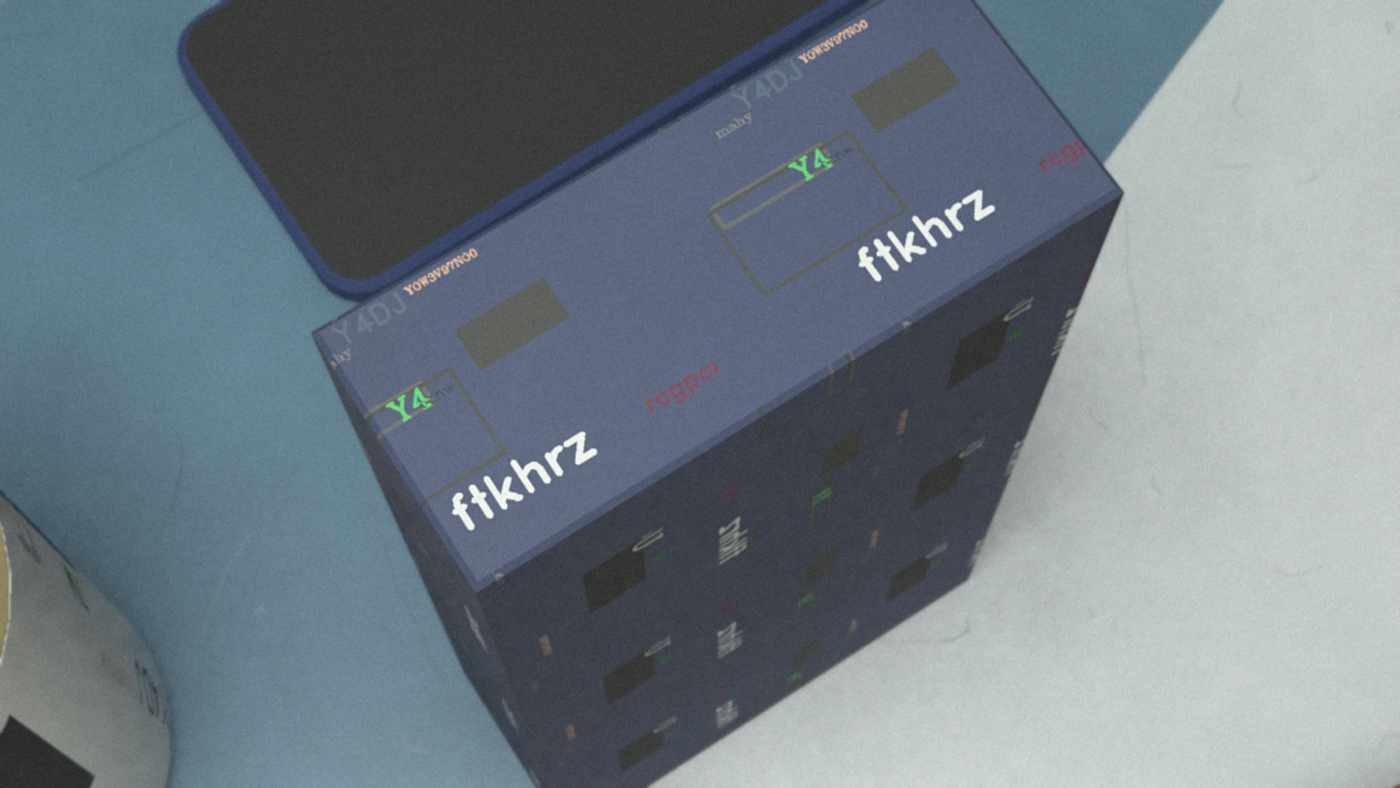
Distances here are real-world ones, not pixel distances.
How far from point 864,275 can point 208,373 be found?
21.3cm

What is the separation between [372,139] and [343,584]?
88mm

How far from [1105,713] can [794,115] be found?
18.7 cm

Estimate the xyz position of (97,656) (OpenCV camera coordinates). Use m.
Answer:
(-0.095, 0.042, 0.364)

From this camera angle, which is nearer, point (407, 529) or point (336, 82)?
point (407, 529)

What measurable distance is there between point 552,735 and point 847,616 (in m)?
0.073

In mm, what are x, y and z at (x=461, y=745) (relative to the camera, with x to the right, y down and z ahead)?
(-43, 64, 417)

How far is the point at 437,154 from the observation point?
0.448m

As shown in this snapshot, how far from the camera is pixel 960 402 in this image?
12.01 inches

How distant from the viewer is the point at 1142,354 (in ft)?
1.451

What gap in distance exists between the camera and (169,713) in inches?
16.50

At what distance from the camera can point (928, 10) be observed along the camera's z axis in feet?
0.894

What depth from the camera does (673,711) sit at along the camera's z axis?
36.8 cm

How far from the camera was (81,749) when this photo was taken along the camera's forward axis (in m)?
0.358

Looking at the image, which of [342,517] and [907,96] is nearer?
[907,96]

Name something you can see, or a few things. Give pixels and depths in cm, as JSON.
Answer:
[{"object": "box", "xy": [731, 388], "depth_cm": 25.6}]

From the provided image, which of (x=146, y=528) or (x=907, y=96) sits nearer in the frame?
(x=907, y=96)

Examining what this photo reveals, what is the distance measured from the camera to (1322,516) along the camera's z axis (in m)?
0.431
